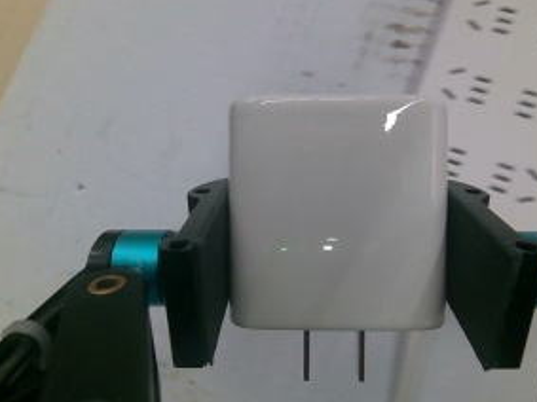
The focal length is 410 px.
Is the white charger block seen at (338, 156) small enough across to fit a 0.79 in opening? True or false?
false

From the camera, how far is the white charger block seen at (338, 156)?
9.1 cm, roughly.

